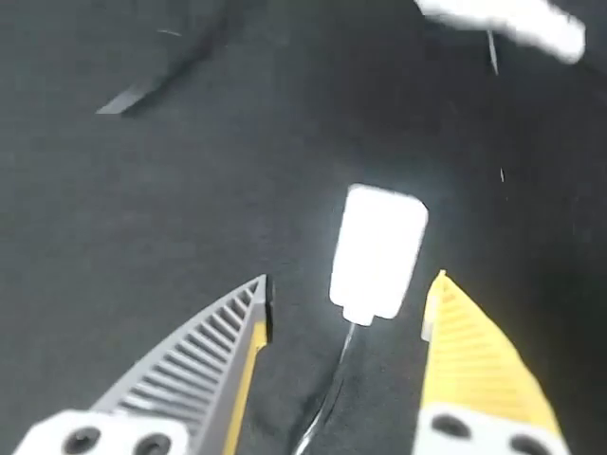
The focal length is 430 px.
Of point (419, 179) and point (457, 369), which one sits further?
point (419, 179)

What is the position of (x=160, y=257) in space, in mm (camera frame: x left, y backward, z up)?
(63, -203, -16)

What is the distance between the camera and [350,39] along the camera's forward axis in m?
0.178

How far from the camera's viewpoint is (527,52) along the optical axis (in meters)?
0.171

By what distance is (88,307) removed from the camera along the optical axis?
0.693 ft

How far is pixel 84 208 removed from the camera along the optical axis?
0.205 meters

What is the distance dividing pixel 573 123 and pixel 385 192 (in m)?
0.078

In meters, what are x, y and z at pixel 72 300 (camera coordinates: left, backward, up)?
(0.108, -0.212, -0.038)

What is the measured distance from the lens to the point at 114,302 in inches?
8.24

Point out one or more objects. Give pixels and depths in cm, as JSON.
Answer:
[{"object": "black table cloth", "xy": [142, 209], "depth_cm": 20.1}, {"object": "small white two-prong plug", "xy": [377, 251], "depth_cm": 16.2}]

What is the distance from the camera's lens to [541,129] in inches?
6.88

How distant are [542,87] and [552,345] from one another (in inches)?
4.26

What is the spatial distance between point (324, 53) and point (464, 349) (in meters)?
0.132

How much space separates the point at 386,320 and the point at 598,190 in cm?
10.2

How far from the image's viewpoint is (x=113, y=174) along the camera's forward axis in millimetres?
200

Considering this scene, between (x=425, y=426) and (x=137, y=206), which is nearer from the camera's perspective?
(x=425, y=426)

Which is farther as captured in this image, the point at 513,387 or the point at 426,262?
the point at 426,262

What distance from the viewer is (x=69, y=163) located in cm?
20.2
